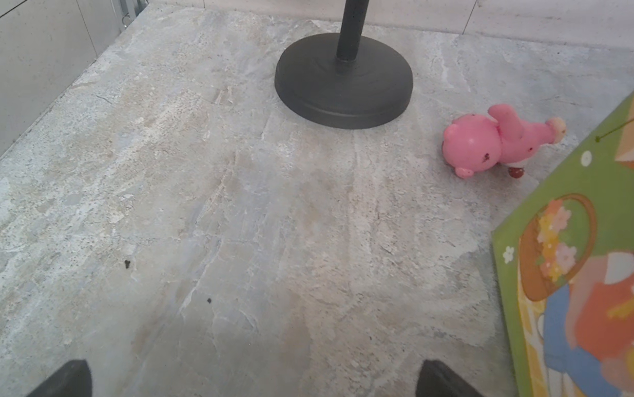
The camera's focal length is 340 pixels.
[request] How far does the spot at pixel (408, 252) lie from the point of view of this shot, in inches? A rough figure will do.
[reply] The depth is 8 in.
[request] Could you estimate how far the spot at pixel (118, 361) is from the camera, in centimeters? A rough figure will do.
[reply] Around 15 cm.
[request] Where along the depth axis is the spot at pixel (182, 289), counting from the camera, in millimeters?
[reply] It's about 174 mm away.
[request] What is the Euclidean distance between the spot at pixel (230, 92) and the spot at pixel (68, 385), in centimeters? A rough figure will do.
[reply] 23 cm
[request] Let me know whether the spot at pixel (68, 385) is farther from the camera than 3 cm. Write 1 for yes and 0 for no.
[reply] 1
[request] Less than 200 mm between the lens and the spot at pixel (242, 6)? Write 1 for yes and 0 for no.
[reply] 0
